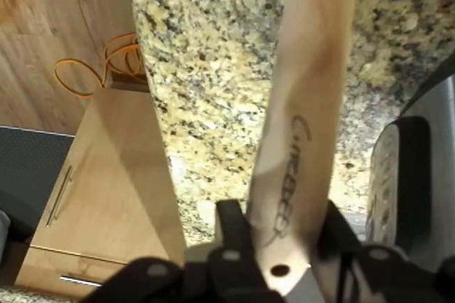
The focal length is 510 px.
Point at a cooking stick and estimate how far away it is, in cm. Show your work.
Position in the image: (294, 160)
Opposite edges: (268, 105), (339, 116)
Span in the image = √((339 - 268)² + (116 - 105)²) = 72 px
True span ≈ 2.0 cm
Distance = focal length · true span / span in the image = 510 · 2.0 / 72 = 14.2 cm
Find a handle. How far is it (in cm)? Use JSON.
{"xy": [51, 218], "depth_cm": 150.0}
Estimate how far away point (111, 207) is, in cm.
150.2
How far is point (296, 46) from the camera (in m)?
0.141
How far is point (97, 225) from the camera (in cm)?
147.3
